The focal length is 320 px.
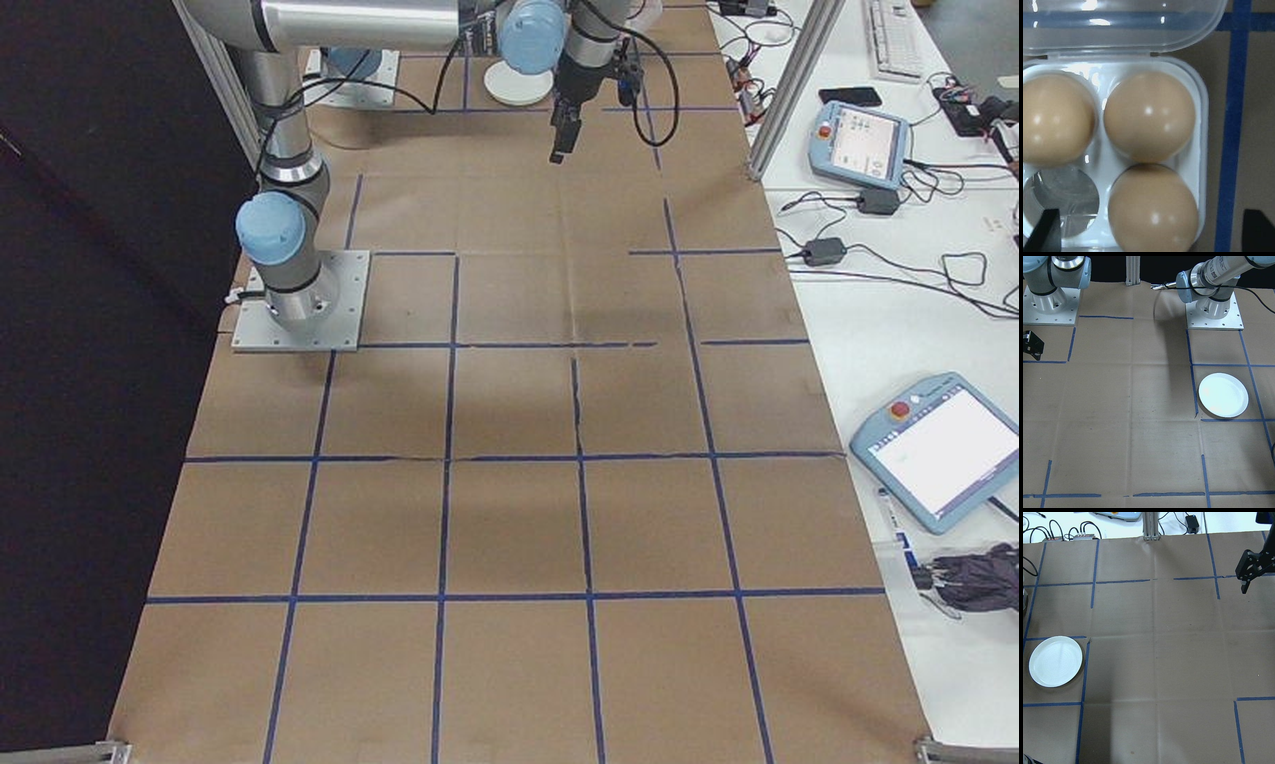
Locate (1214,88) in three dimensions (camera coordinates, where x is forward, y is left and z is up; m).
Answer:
(0.189, -0.037, 0.022)

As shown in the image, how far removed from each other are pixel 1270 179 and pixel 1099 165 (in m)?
0.11

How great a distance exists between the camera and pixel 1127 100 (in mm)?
135

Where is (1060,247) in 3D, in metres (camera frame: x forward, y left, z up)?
(0.142, 0.039, -0.054)

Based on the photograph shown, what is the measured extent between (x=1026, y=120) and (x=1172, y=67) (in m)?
0.07

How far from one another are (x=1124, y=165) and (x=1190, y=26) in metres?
0.09

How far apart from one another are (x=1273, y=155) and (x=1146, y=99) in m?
0.10

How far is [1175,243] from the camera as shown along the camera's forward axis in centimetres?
14.4

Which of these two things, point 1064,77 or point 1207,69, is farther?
point 1207,69

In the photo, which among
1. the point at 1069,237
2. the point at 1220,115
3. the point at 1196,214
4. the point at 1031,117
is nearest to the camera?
the point at 1031,117

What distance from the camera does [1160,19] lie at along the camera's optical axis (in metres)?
0.18

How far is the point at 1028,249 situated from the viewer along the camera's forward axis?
0.360 ft

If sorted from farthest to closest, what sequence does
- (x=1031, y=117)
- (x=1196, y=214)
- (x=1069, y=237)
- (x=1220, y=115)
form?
(x=1220, y=115), (x=1069, y=237), (x=1196, y=214), (x=1031, y=117)

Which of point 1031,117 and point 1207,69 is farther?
point 1207,69

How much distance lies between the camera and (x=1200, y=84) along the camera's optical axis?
18.2 centimetres

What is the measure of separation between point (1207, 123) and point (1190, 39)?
49 mm

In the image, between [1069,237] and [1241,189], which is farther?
[1241,189]

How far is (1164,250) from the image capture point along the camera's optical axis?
14.4 centimetres

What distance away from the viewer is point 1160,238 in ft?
0.47

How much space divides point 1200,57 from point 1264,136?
0.199 ft

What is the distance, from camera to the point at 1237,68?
18.7cm

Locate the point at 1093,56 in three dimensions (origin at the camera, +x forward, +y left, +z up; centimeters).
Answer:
(15.0, 2.7, 3.3)

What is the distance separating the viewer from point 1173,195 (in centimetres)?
14.6
